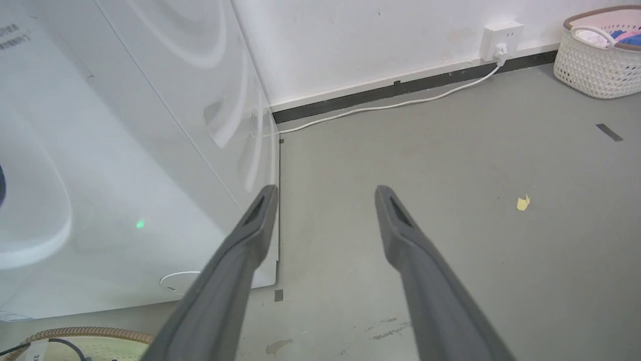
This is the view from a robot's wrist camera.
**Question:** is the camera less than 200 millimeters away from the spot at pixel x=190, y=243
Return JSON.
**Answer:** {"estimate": false}

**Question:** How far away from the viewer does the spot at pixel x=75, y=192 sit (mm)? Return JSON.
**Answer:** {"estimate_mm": 221}

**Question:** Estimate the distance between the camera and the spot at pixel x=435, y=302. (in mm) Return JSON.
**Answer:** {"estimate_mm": 62}

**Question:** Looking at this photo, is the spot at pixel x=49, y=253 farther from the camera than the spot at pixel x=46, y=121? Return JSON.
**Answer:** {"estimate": true}

